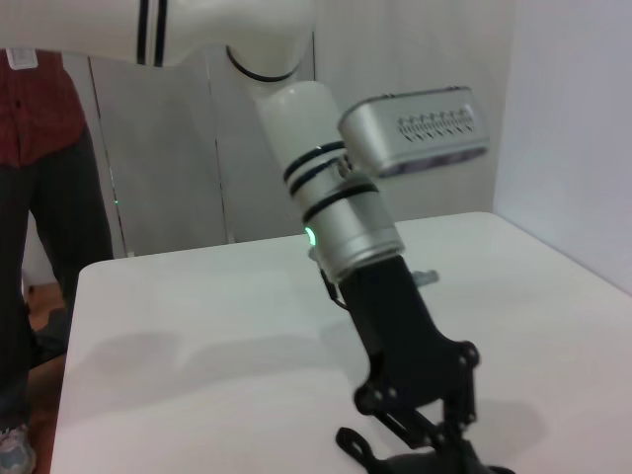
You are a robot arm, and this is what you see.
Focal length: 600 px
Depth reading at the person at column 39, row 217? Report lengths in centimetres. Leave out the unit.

130.9

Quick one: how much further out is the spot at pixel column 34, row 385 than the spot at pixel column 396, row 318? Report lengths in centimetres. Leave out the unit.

117.7

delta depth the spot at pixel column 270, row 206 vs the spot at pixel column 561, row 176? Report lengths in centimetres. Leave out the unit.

127.7

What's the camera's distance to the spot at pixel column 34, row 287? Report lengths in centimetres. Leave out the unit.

200.5

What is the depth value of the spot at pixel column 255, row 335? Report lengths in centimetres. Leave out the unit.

59.2

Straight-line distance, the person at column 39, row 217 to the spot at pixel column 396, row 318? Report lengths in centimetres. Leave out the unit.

114.9

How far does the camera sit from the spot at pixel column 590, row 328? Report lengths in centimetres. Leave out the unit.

60.1

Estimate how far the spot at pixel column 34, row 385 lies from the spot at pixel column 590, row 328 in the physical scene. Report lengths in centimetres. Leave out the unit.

141.1

